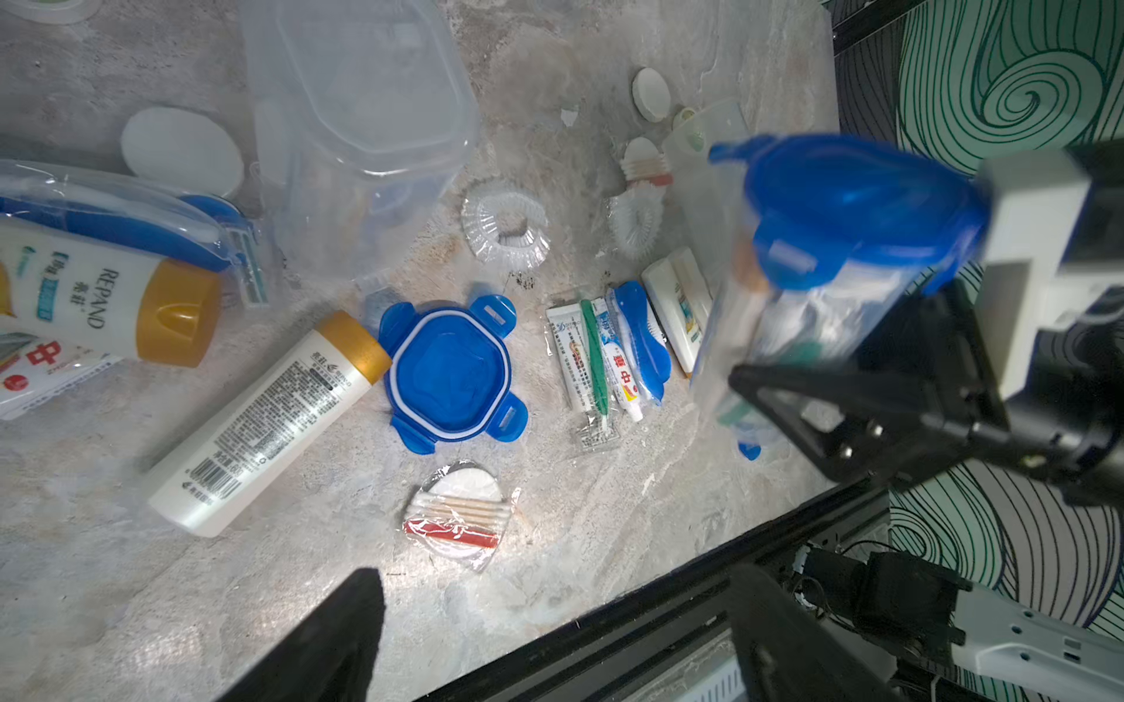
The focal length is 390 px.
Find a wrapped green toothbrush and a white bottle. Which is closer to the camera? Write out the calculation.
Wrapped green toothbrush: pixel (593, 359), depth ≈ 33.4 cm
White bottle: pixel (267, 419), depth ≈ 20.1 cm
Depths: 20.1 < 33.4
Closer: white bottle
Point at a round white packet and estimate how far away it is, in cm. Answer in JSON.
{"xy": [459, 516], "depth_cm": 26.9}
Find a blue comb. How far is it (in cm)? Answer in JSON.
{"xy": [641, 340], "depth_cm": 36.7}
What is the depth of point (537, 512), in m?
0.307
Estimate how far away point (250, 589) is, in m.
0.213
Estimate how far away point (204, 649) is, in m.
0.202
